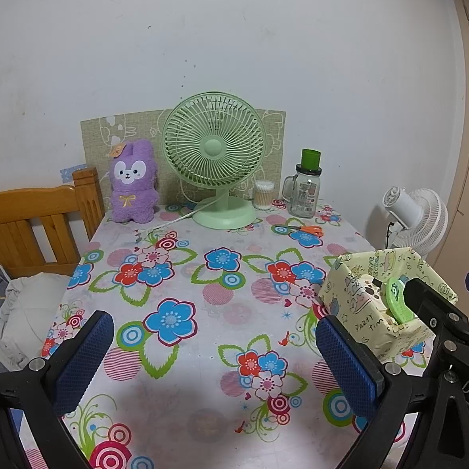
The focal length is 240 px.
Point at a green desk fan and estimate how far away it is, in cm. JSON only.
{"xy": [213, 137], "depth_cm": 43.5}
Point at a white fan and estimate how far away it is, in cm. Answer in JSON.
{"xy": [420, 212], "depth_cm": 64.1}
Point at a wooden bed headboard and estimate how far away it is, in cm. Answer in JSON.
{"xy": [4, 246], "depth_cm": 66.1}
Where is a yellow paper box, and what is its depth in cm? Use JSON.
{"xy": [343, 294], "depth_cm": 31.0}
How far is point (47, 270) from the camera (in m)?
0.75
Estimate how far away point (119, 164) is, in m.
0.58
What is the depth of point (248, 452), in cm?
19.4
